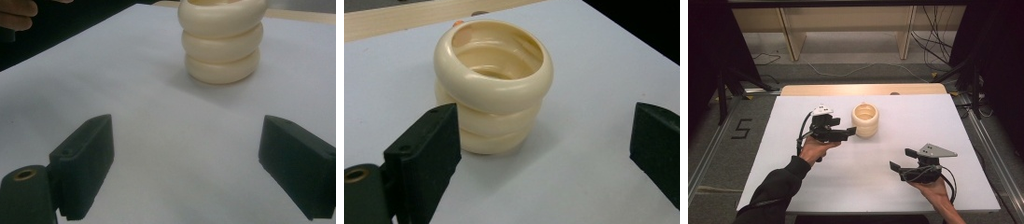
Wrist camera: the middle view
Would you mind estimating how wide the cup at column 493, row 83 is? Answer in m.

Around 0.10 m, I'd say.

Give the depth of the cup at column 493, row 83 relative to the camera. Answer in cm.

18 cm, roughly.

